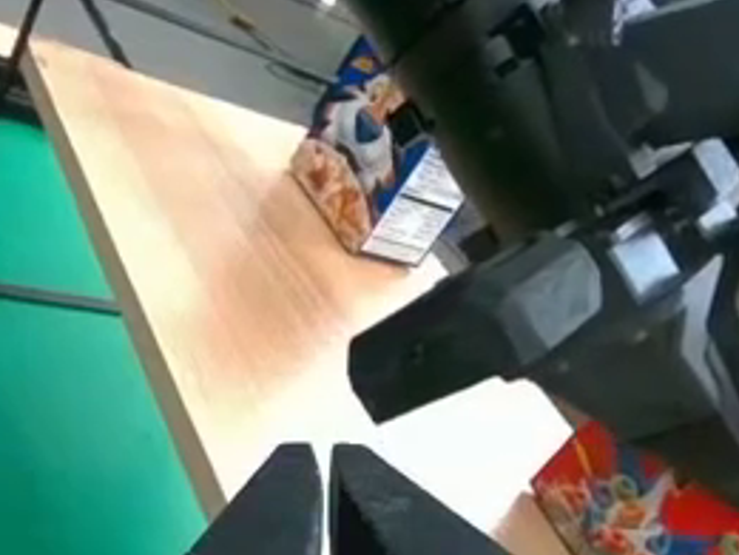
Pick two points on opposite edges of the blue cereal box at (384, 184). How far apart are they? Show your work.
Physical size: about 8.7 cm
Edge pixels: (322, 97), (427, 245)
Size in the image = sqrt((427 - 322)^2 + (245 - 97)^2) = 181 px
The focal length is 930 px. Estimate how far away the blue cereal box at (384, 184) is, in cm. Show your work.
Distance from the camera = focal length * physical size / size in the image = 930 * 8.7 / 181 = 44.7 cm
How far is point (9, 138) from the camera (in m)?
0.661
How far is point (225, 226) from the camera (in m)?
0.375
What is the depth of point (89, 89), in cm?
41.4
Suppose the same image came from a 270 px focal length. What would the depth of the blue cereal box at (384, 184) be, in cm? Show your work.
Distance from the camera = focal length * physical size / size in the image = 270 * 8.7 / 181 = 13.0 cm
